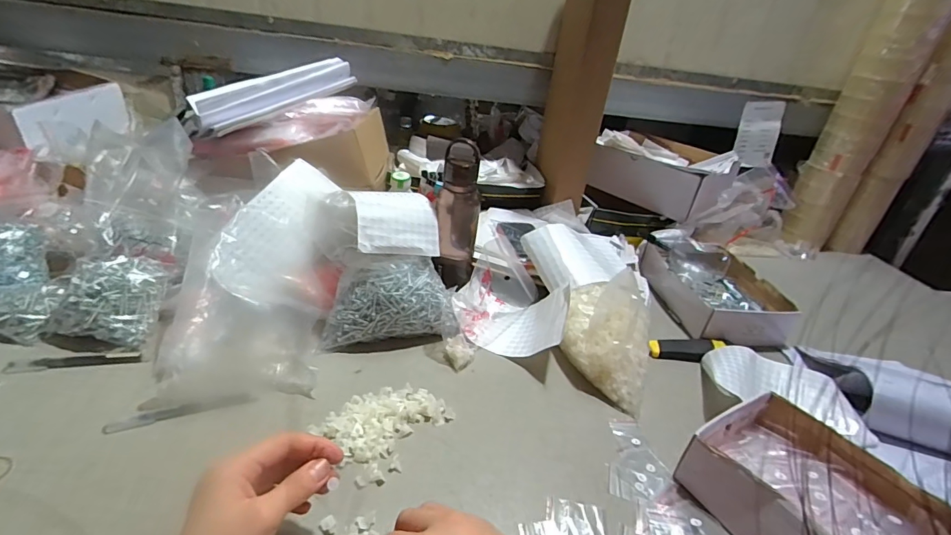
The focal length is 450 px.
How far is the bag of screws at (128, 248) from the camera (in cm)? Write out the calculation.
Edges: (171, 119), (122, 349)
Real span: about 31.2 cm
Span in the image = sqrt((171 - 122)^2 + (349 - 119)^2) = 235 px
Distance = focal length * real span / span in the image = 450 * 31.2 / 235 = 59.7 cm
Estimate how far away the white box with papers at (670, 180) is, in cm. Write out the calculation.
Edges: (593, 154), (731, 186)
Real span: about 31.7 cm
Span in the image = sqrt((731 - 593)^2 + (186 - 154)^2) = 142 px
Distance = focal length * real span / span in the image = 450 * 31.7 / 142 = 100.5 cm
